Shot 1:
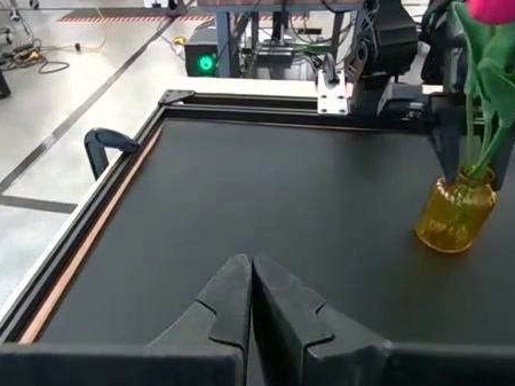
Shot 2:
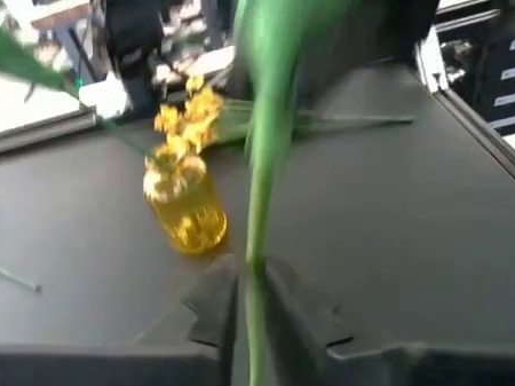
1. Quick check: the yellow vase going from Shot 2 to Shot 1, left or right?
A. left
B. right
B
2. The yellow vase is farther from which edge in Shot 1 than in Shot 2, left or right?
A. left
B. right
A
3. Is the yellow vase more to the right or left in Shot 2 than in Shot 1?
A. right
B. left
B
